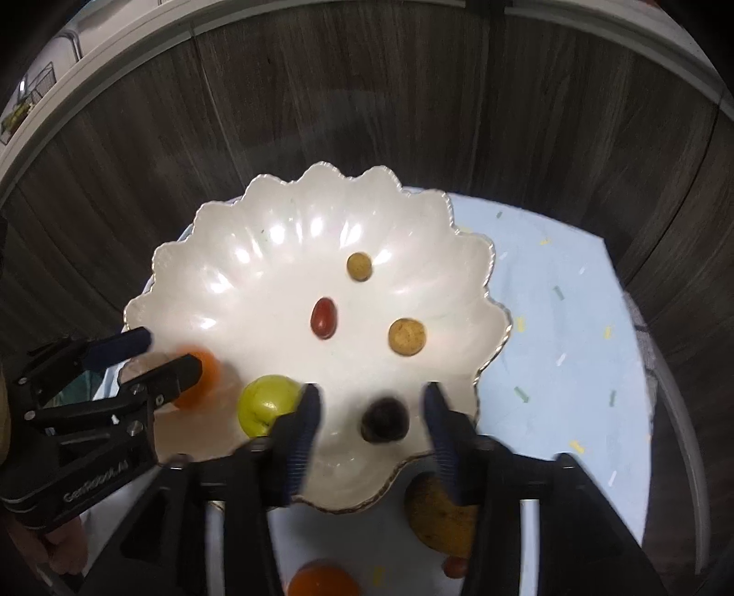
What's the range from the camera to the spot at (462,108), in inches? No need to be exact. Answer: 15 in
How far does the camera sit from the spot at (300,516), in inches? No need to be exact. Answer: 6 in
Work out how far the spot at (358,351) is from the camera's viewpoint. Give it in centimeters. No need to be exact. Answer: 21 cm
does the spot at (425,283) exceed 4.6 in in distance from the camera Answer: yes
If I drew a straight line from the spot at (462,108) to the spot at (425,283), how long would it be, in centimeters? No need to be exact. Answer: 40 cm
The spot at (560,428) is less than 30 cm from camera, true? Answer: yes
